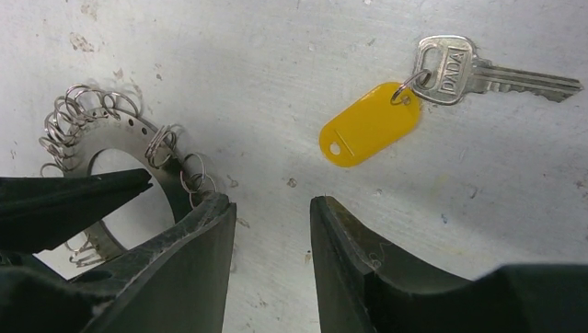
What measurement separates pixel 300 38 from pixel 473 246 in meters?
0.113

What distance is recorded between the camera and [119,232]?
0.947 feet

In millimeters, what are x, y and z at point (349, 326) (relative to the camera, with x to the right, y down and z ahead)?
(11, 32, 81)

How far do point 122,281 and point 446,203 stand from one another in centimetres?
13.4

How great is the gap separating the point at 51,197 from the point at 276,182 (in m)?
0.106

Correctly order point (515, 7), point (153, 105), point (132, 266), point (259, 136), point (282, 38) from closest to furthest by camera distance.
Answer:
point (132, 266) < point (515, 7) < point (282, 38) < point (259, 136) < point (153, 105)

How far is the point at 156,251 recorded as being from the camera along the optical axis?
0.088 m

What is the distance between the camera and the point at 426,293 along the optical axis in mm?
43

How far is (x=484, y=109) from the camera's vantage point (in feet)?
0.481

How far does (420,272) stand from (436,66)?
3.77 inches

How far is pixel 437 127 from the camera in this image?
6.16 inches

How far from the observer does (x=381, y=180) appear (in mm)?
176

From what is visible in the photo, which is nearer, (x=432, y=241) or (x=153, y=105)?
(x=432, y=241)

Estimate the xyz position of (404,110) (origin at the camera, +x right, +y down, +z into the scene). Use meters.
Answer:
(0.043, -0.022, 0.158)

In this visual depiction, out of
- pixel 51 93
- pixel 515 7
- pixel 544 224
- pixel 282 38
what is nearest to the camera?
pixel 515 7

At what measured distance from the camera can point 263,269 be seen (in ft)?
0.757

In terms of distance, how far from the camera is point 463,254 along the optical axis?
17.1 cm

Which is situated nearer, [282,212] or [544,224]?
[544,224]

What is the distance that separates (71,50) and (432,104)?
218 mm

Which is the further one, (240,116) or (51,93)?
(51,93)

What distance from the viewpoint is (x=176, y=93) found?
8.43 inches

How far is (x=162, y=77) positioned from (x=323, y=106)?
9.6 cm

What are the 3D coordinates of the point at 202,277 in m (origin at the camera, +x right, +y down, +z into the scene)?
(-0.021, 0.026, 0.093)
